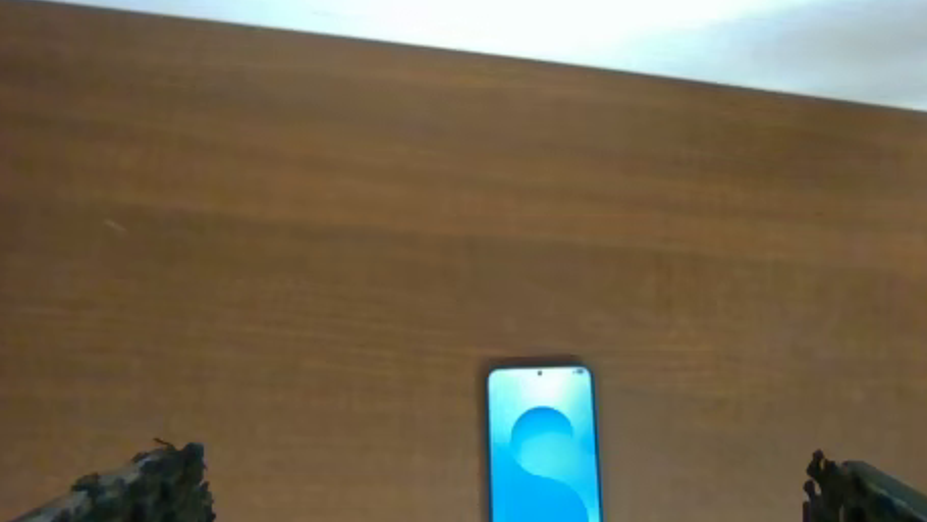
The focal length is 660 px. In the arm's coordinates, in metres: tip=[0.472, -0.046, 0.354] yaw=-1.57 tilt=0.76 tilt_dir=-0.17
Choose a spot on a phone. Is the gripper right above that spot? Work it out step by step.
Phone: at (547, 492)
Where the gripper would land: (428, 461)
Offset right in the picture ≈ 0.079 m
Offset up in the picture ≈ -0.019 m
Picture right, in the arm's axes = (cos(yaw), sin(yaw)) = (cos(-1.57), sin(-1.57)) = (0.001, -1.000)
Picture up, in the arm's axes = (-sin(yaw), cos(yaw)) = (1.000, 0.001)
Move = offset right × picture right + offset up × picture up = 0.079 × (0.001, -1.000) + (-0.019) × (1.000, 0.001) = (-0.019, -0.079) m
Target = tip + move = (0.472, -0.046) + (-0.019, -0.079) = (0.453, -0.125) m
Distance to move = √((-0.019)² + (-0.079)²) = 0.081 m
Lined up (within 0.02 m)? 0.081 ≥ 0.02, so no
